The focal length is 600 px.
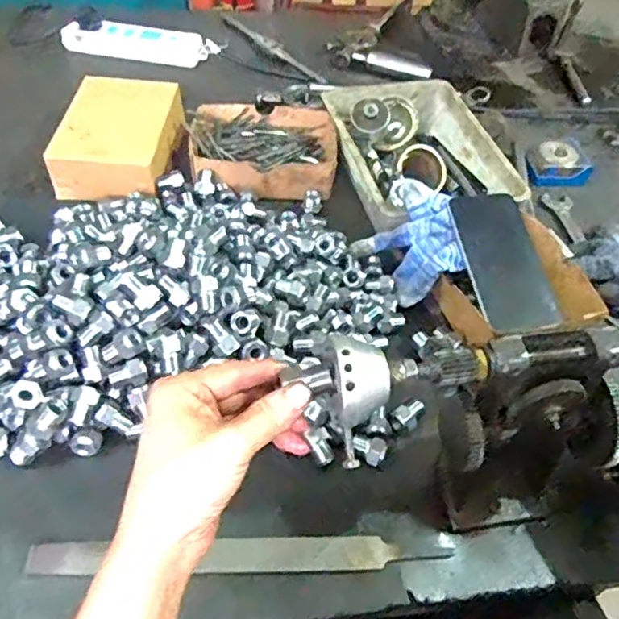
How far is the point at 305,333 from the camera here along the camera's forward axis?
0.520 m

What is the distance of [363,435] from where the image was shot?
1.615ft

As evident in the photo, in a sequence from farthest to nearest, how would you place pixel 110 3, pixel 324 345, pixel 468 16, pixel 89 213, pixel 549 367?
pixel 110 3
pixel 468 16
pixel 89 213
pixel 324 345
pixel 549 367

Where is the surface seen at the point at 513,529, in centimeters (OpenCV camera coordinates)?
(15.9, 17.2, 46.8)

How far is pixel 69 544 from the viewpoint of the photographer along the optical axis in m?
0.435

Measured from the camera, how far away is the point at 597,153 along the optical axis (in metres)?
0.834

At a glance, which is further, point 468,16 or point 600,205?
point 468,16

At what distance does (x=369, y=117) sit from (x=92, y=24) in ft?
1.547

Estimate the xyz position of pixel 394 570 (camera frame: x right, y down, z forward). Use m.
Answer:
(0.062, 0.191, 0.440)

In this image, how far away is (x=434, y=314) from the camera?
2.023ft

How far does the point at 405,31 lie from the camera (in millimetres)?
1073

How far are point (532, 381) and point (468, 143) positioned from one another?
43.8 cm

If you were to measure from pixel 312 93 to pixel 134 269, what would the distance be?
45.3 centimetres

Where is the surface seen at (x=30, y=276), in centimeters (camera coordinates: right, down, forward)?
(-24.4, -2.9, 52.5)

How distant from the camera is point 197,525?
0.953ft

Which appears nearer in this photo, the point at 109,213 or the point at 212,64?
the point at 109,213

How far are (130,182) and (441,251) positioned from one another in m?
0.350

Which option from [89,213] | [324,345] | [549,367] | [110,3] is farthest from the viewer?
[110,3]

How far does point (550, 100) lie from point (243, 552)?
0.838m

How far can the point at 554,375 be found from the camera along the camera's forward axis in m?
0.383

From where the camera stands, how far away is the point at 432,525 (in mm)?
467

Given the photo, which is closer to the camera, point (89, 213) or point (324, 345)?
point (324, 345)

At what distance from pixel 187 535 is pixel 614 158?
2.595 feet
